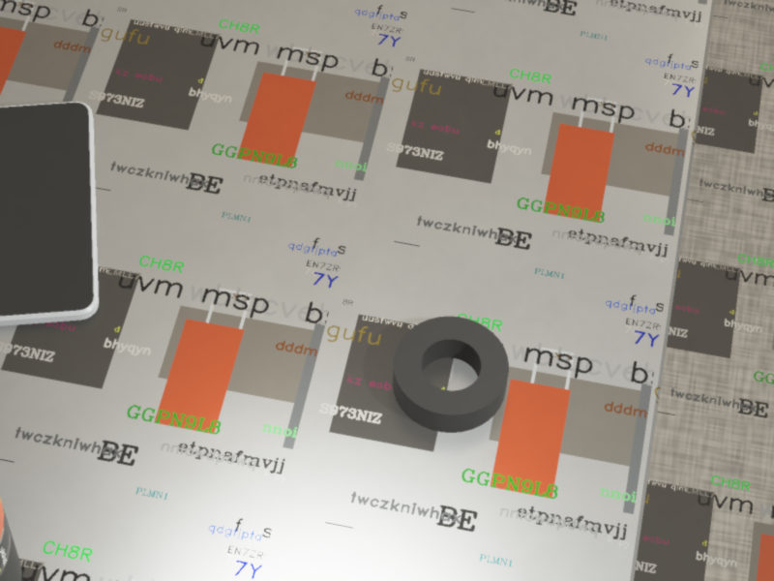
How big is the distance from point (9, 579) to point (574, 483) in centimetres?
29.2

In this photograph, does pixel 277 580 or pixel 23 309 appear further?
pixel 23 309

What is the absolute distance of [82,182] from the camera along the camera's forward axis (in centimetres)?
107.3

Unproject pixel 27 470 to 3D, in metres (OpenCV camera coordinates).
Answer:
(-0.187, 0.093, 0.979)

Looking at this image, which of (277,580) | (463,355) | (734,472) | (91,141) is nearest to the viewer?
(277,580)

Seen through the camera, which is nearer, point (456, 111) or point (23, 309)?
point (23, 309)

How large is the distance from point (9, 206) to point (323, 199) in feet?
0.58

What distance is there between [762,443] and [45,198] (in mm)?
1050

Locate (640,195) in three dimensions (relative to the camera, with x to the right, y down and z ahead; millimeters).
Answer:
(147, -55, 1089)

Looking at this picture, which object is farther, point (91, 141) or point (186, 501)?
point (91, 141)

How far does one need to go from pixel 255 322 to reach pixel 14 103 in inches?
8.36

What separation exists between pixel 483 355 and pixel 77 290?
0.23m

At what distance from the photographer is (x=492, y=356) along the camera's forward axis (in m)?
1.00

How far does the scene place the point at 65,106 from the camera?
43.46 inches

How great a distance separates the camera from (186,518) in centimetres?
96.6

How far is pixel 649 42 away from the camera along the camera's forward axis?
1154 mm

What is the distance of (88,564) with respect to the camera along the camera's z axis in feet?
3.12

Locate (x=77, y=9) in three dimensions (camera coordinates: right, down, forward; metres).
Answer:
(-0.190, -0.173, 1.157)

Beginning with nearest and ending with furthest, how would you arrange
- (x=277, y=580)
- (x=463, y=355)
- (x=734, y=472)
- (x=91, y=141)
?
(x=277, y=580) → (x=463, y=355) → (x=91, y=141) → (x=734, y=472)

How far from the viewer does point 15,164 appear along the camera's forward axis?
3.541ft

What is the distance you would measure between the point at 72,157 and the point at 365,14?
20.7 cm

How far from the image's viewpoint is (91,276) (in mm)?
1038

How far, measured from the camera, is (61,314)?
1.02m
